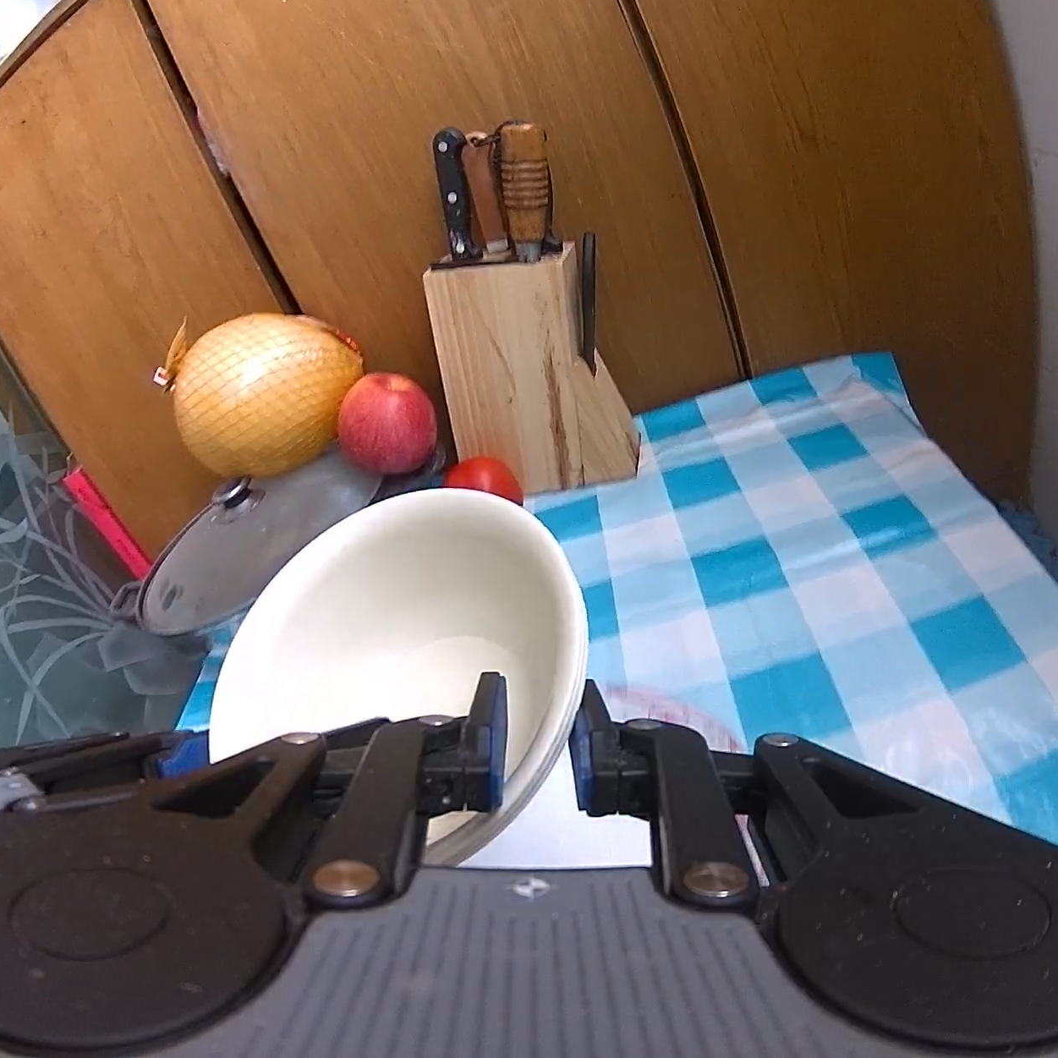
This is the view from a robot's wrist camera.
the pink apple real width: 7.9 centimeters
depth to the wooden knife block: 50.5 centimeters
